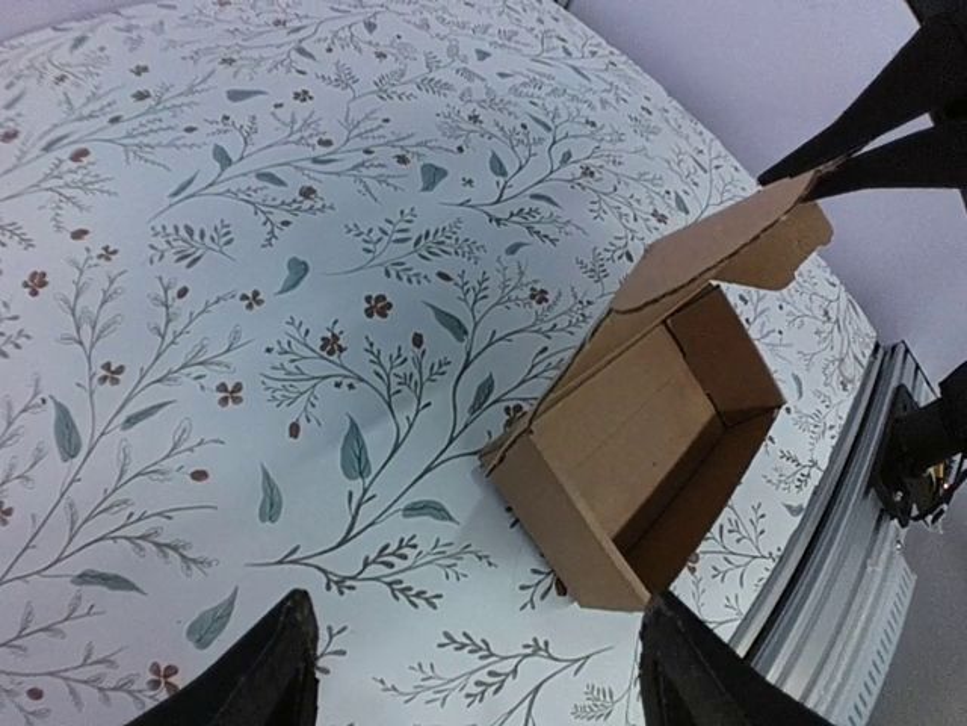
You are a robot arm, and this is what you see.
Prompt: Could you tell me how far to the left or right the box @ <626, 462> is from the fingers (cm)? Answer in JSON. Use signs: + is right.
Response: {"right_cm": 8.2}

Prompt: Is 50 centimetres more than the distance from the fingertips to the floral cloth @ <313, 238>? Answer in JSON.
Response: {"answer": true}

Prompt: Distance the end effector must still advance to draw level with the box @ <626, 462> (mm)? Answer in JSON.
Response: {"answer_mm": 166}

